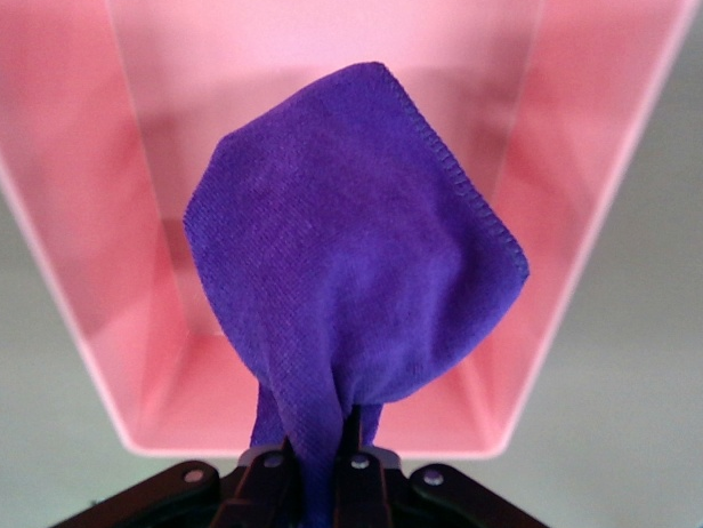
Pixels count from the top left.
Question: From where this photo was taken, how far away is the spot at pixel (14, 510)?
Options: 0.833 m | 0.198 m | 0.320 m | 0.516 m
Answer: 0.516 m

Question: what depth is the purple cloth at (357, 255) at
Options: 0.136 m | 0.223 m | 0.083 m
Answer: 0.136 m

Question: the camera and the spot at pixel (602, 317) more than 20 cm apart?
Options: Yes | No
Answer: Yes

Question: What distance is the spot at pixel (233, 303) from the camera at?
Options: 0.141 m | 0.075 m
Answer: 0.141 m

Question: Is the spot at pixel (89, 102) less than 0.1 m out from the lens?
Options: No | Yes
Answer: No

